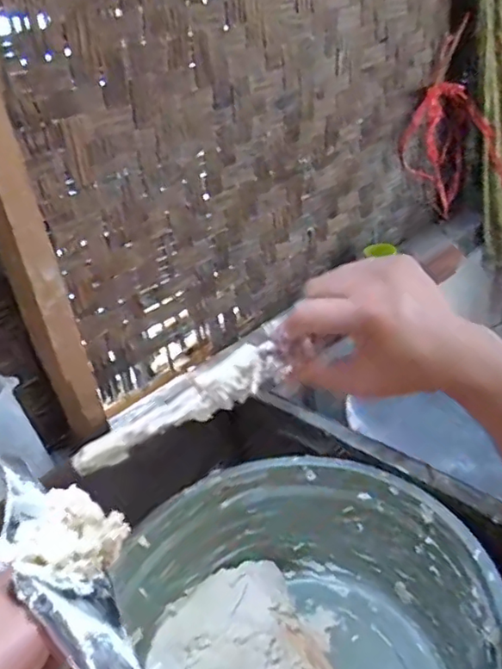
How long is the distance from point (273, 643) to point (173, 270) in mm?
614

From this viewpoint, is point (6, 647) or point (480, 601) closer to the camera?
point (6, 647)

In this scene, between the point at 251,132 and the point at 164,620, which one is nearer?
the point at 164,620

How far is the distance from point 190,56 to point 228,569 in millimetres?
767

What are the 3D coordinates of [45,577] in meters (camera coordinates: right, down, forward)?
(-0.110, 0.129, 0.318)

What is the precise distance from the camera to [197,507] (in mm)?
728

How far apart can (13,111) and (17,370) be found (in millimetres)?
368

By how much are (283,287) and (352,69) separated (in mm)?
487

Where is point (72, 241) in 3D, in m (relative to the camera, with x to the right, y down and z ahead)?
(-0.273, -0.144, 0.873)

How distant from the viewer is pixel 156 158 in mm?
923

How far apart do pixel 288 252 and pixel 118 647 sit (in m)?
1.003

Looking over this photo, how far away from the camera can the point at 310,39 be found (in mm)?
1054

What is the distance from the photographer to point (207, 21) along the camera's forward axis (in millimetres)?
899

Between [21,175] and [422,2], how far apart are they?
1026 millimetres

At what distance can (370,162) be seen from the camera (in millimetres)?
1278

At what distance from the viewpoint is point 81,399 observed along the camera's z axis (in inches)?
32.95

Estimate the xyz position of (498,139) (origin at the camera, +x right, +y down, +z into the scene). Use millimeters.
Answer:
(658, -518, 1450)

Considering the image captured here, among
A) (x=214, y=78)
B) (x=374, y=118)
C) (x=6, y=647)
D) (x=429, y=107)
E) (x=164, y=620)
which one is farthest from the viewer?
(x=429, y=107)

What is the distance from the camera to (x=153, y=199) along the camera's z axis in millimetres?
945

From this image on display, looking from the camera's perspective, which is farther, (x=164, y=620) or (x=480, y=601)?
(x=164, y=620)

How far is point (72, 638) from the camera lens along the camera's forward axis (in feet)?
0.916

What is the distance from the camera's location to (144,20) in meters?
0.821

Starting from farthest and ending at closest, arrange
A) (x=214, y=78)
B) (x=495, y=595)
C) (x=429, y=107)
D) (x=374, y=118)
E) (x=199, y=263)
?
(x=429, y=107) > (x=374, y=118) > (x=199, y=263) > (x=214, y=78) > (x=495, y=595)
